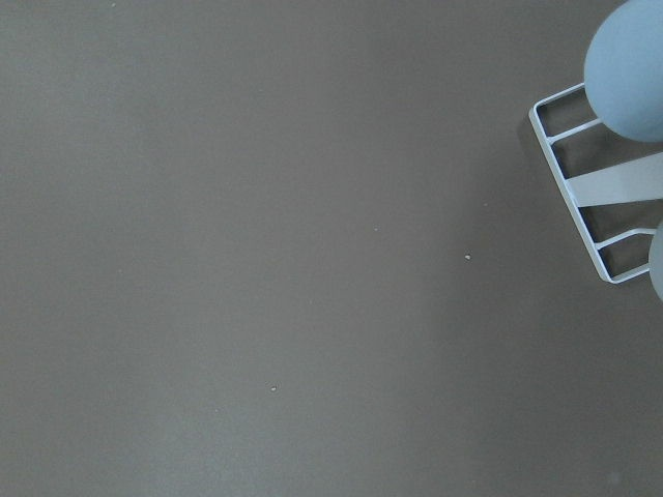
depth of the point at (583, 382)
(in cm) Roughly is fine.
34 centimetres
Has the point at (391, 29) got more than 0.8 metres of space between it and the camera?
No
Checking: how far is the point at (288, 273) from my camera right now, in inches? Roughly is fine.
15 inches
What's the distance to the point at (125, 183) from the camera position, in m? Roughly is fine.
0.39 metres
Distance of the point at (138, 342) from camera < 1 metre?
Yes
